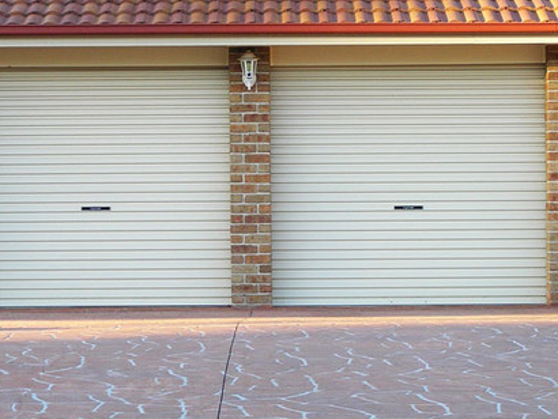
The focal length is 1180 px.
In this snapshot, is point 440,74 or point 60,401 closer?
point 60,401

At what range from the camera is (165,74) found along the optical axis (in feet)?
43.5

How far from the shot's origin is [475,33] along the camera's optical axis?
41.2 ft

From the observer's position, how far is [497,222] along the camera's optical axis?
13378 mm

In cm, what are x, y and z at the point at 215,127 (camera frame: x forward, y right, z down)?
(1327, -71, -93)

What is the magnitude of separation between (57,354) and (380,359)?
268 cm

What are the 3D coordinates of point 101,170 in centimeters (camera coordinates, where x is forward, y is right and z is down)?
(1329, -201, -44)

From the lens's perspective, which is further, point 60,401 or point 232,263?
point 232,263

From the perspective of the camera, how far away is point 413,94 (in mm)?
13372

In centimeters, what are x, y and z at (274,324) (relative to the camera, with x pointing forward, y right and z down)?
(1166, -5, 114)

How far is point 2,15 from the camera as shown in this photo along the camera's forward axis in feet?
41.8

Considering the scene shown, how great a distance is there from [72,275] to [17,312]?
740 mm

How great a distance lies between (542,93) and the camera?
13357 millimetres

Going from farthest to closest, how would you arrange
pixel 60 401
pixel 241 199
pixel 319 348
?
1. pixel 241 199
2. pixel 319 348
3. pixel 60 401

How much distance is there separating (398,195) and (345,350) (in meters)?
3.74

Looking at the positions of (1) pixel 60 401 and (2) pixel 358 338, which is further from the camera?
(2) pixel 358 338

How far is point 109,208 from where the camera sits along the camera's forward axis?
43.6 ft

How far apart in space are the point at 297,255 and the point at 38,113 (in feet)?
11.0

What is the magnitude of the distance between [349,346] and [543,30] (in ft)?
14.7

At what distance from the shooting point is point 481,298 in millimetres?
13424

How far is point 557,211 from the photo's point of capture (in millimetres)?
13133

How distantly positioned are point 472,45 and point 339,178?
212 centimetres

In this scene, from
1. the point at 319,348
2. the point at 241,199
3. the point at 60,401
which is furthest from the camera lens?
the point at 241,199
